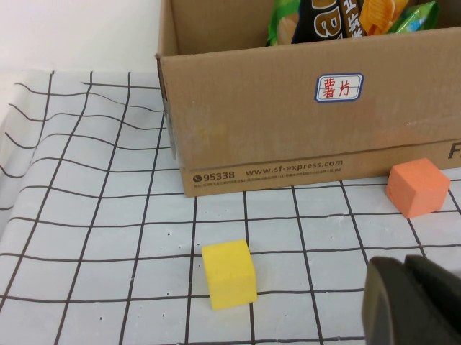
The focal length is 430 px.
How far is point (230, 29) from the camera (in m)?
0.529
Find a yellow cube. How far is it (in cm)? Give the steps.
Location: (229, 273)
Edge pixels: (224, 242), (236, 305)
Apparent size = sqrt((236 - 224)**2 + (305 - 242)**2) = 64 px
Real size ~ 5.0 cm
Depth = focal length * real size / apparent size = 430 * 5.0 / 64 = 33.6 cm
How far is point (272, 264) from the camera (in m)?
0.366
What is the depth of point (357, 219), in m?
0.397
